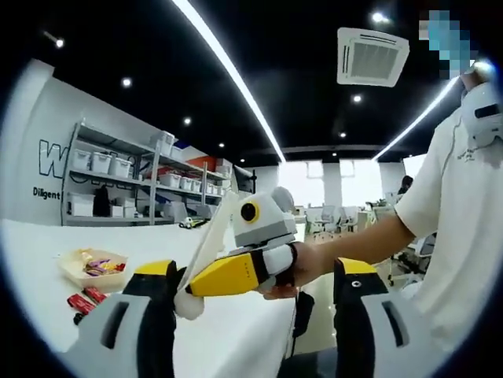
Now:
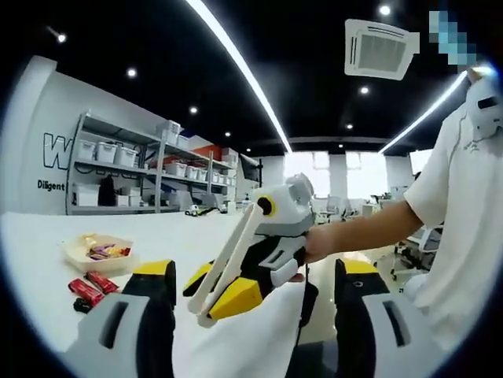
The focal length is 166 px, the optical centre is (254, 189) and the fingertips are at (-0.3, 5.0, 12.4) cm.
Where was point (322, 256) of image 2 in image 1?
[313, 276]
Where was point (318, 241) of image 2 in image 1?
[308, 257]
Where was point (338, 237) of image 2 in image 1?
[328, 253]
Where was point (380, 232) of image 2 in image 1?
[370, 245]
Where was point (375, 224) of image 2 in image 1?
[365, 237]
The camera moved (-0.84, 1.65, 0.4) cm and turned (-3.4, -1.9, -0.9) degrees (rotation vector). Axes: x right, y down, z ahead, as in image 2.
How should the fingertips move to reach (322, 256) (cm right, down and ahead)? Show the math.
In image 1: (313, 276)
Lens distortion: noticeable, but triangulation still works here
Corrected for the turn = (313, 276) rotated by (3.4, 1.9, 0.9) degrees = (316, 266)
Shift in y = 266 - 256 = 10 px
Pixels from centre = 266 - 189 = 77 px
Depth = (focal length * move down - pixels from centre * move ahead) / shift = (166 * 1.65 - 77 * 0.4) / 10 = (273.9 - 30.8) / 10 = 243.1 / 10 = 24.3 cm
Right of the camera ≈ 11.2 cm
Down from the camera ≈ 11.1 cm
Offset = (right, down, depth) - fingertips = (11.2, 11.1, 24.3) - (-0.3, 5.0, 12.4) = (11.5, 6.1, 11.9) cm
Would the fingertips close on that exact spot? no
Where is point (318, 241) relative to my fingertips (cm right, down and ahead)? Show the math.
In image 1: (308, 257)
Lens distortion: small
Corrected for the turn = (308, 257) rotated by (3.4, 1.9, 0.9) degrees = (312, 247)
Shift in x = 312 - 318 = -6 px, too small to triangulate
Estimated depth ≈ 22.7 cm
Right of the camera ≈ 9.6 cm
Down from the camera ≈ 7.8 cm
Offset = (right, down, depth) - fingertips = (9.6, 7.8, 22.7) - (-0.3, 5.0, 12.4) = (9.9, 2.8, 10.3) cm
Would the fingertips close on that exact spot? no
